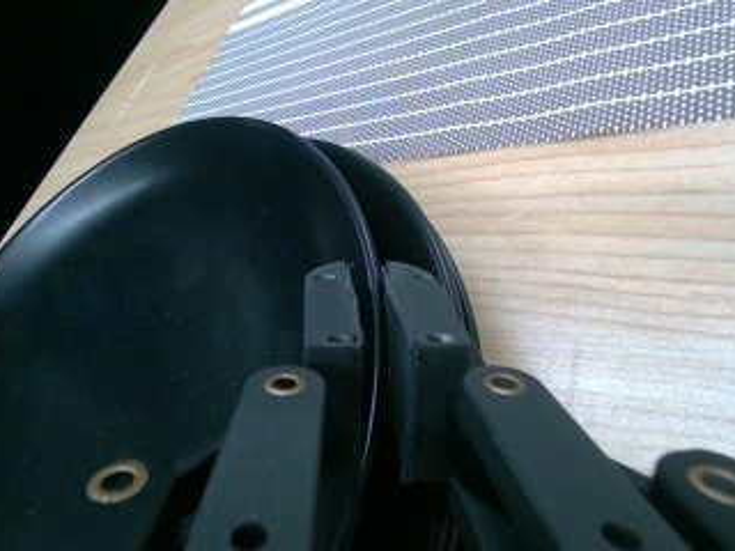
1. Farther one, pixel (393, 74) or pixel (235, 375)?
pixel (393, 74)
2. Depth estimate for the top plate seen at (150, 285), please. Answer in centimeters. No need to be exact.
19 cm
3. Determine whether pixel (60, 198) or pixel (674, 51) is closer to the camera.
pixel (674, 51)
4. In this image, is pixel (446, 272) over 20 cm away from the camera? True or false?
false
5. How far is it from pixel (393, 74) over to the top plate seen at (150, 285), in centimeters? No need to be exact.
14 cm
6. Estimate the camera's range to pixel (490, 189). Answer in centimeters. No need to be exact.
17 cm
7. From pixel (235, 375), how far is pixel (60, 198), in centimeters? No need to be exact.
12 cm
